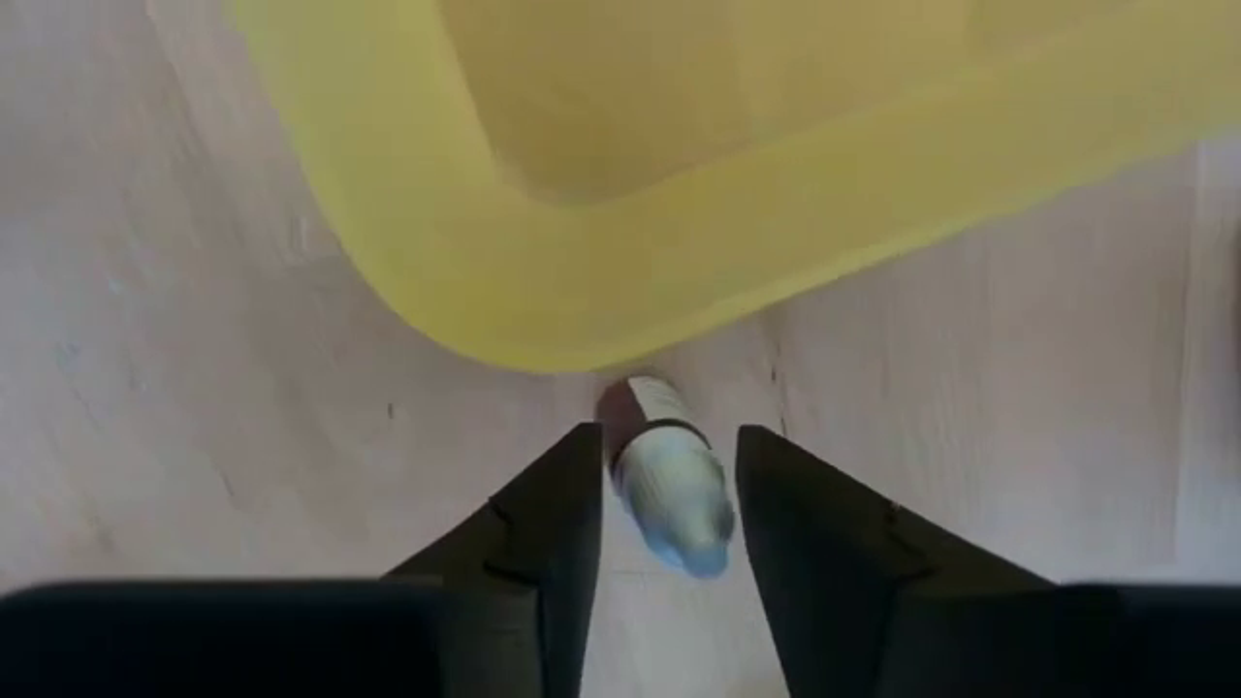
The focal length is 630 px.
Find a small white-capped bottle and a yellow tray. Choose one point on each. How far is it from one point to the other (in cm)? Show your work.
Small white-capped bottle: at (666, 468), depth ≈ 10.4 cm
Yellow tray: at (605, 167), depth ≈ 11.7 cm
Gap across the image ≈ 5.4 cm
Depth gap = 11.7 − 10.4 = 1.3 cm
Distance = √(gap across the image² + depth gap²) = √(5.4² + 1.3²) = 5.6 cm
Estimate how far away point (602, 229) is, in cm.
11.8
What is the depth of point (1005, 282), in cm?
13.3
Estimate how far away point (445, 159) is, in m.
0.114
